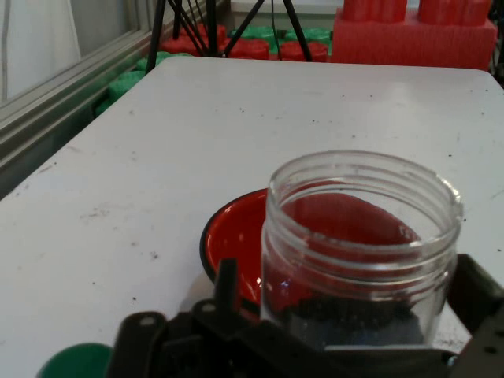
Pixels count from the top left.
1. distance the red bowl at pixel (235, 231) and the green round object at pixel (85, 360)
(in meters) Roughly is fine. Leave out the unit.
0.19
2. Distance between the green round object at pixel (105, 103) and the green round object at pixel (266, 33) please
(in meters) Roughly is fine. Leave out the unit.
0.56
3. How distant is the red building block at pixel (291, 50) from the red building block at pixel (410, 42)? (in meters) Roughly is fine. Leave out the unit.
0.33
